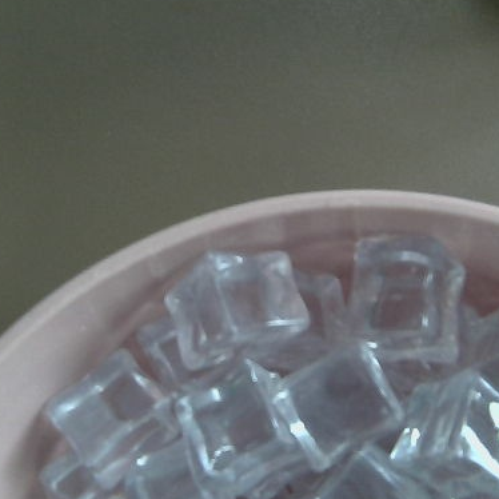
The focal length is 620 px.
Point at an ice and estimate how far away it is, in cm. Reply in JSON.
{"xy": [114, 416], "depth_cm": 15.0}
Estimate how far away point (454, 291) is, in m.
0.147
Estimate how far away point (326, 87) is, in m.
0.223
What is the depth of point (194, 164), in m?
0.221
